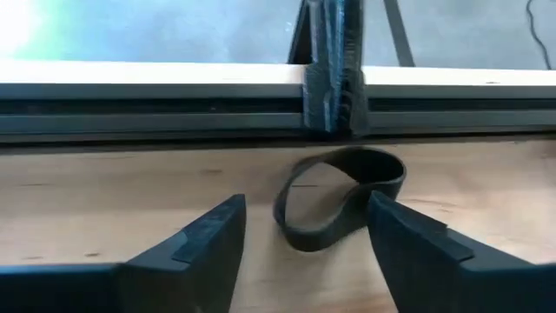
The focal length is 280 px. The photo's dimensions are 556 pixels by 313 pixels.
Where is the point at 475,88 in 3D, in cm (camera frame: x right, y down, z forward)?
(8.9, -3.2, 13.0)

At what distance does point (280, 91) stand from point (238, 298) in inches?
3.29

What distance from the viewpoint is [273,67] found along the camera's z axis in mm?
131

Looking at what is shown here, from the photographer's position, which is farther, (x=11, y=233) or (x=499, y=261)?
(x=11, y=233)

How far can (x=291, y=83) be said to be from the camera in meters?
0.121

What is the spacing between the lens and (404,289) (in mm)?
78

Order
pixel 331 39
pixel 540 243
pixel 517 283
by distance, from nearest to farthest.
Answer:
pixel 517 283
pixel 331 39
pixel 540 243

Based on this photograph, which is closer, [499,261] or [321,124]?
[499,261]

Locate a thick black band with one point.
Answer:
[340,196]

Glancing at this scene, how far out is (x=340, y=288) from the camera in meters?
0.112

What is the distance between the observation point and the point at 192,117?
0.374ft

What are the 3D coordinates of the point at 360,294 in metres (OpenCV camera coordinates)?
(0.031, 0.055, 0.112)

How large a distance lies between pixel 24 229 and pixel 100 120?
0.049 metres

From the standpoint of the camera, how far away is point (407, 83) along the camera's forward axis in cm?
12.3

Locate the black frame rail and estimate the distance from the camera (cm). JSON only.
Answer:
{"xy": [157, 114], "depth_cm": 11.2}

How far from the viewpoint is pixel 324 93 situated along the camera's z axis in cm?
11.0

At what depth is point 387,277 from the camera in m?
0.087

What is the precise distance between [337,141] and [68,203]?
11.5 cm

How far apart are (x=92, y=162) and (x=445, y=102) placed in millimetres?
156
